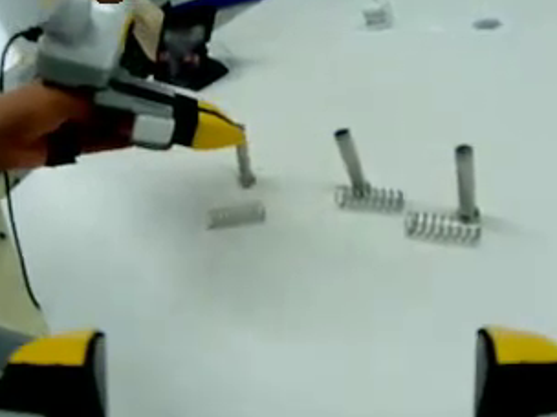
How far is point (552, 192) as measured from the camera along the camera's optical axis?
21.7 centimetres

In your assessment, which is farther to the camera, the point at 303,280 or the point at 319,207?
the point at 319,207

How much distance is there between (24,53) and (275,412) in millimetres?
4597

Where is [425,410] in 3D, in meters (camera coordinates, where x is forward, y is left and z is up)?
(0.164, -0.071, -0.104)

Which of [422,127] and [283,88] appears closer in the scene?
[422,127]

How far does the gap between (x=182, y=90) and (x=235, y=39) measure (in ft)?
0.69

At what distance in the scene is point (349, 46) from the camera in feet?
1.67

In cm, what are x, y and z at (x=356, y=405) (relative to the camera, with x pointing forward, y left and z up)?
(18.1, -3.9, -10.5)

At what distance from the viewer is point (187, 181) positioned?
402 mm

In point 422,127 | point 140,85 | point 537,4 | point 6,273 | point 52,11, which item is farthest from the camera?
point 6,273

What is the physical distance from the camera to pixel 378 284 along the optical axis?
231 mm

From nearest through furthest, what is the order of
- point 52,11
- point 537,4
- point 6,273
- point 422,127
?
point 52,11
point 422,127
point 537,4
point 6,273

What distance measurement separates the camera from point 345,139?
258 mm

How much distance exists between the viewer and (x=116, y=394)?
0.23 m

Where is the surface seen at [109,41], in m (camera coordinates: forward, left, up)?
(0.235, 0.122, 0.115)

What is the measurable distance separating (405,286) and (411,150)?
13.1 centimetres

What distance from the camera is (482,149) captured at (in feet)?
0.90

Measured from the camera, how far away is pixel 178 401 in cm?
21.8

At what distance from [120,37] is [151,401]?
25.4 cm

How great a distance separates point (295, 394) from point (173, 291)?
0.445ft

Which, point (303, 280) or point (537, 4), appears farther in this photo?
point (537, 4)

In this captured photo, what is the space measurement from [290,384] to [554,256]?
17.2 cm

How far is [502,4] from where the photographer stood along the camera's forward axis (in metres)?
0.45
